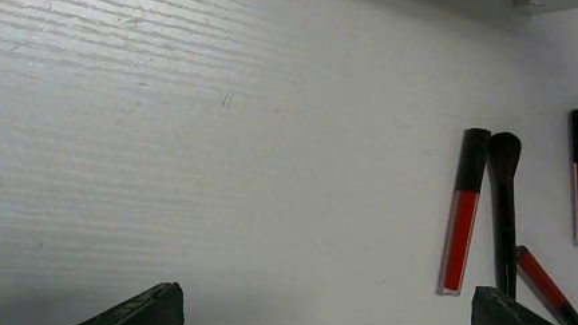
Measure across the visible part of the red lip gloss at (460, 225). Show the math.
Physical span ≈ 10.3 cm
Endpoints: (448, 293), (478, 128)
Span in pixels = sqrt((478 - 448)^2 + (293 - 128)^2) = 168 px
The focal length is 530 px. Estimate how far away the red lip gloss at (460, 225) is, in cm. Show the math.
Depth = focal length * physical span / span in pixels = 530 * 10.3 / 168 = 32.5 cm
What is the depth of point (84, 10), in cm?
20.3
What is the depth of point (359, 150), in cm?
28.4
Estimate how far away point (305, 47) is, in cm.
25.5
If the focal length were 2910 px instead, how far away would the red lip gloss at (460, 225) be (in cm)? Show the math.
Depth = focal length * physical span / span in pixels = 2910 * 10.3 / 168 = 178.4 cm
